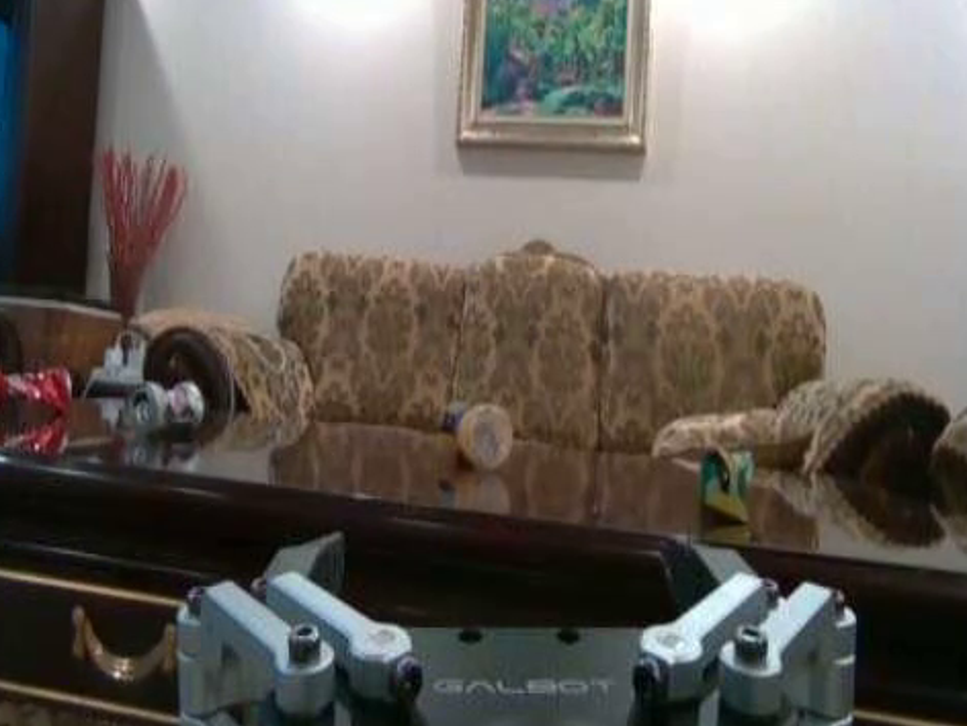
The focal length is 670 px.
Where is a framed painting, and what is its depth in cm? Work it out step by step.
Pixel: (556, 25)
Endpoints: (464, 41), (648, 48)
Apparent size = √((648 - 464)² + (48 - 41)²) = 184 px
Actual size ≈ 75.3 cm
Depth = focal length · actual size / apparent size = 670 · 75.3 / 184 = 274.2 cm
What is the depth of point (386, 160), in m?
2.839
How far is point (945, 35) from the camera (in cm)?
243.9
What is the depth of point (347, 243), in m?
2.847
